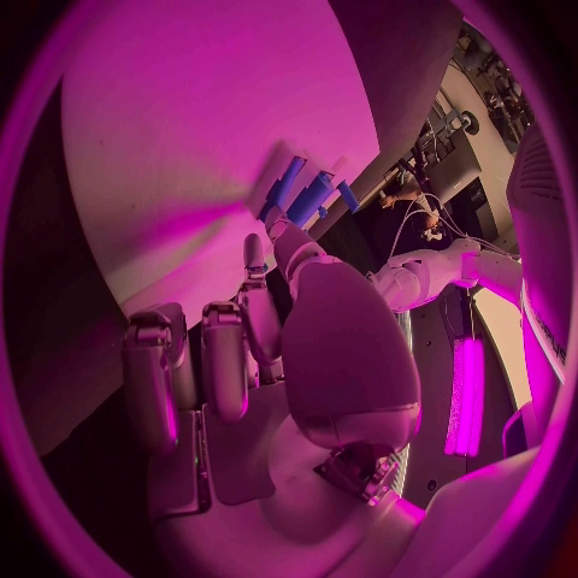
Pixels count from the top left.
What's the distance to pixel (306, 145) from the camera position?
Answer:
approximately 107 millimeters
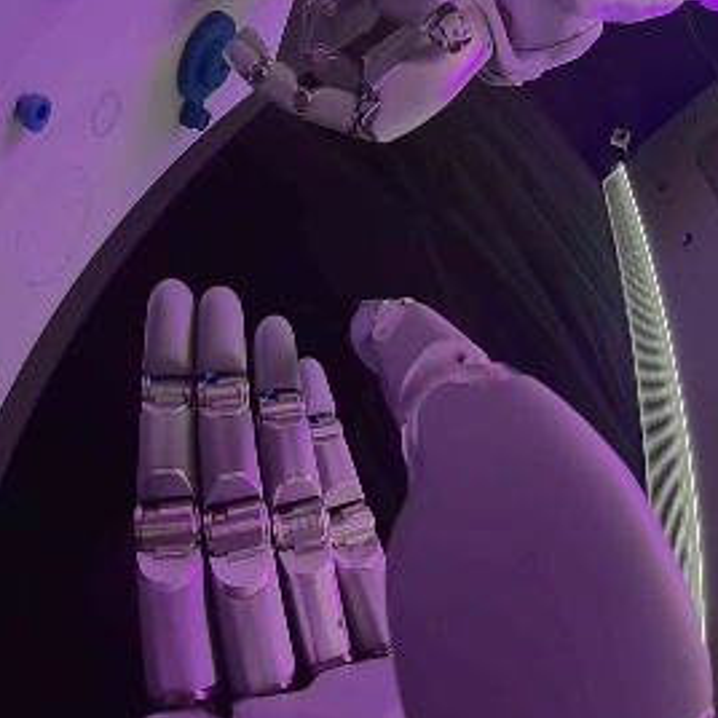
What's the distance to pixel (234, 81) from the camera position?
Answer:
approximately 323 millimeters
